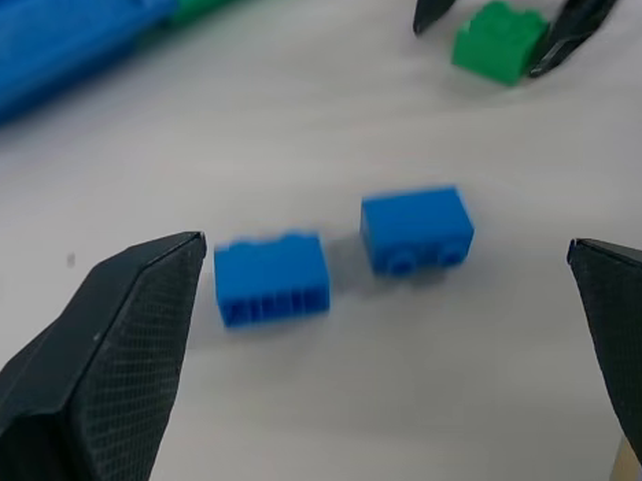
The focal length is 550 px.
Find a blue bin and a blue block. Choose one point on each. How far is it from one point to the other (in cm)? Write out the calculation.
Blue bin: pixel (45, 6), depth ≈ 20.1 cm
Blue block: pixel (412, 230), depth ≈ 16.4 cm
Offset across the image ≈ 15.6 cm
Depth offset = 20.1 − 16.4 = 3.7 cm
Total distance = √(offset across the image² + depth offset²) = √(15.6² + 3.7²) = 16.0 cm
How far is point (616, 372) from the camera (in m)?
0.09
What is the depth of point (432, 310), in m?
0.16
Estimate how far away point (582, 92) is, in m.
0.23
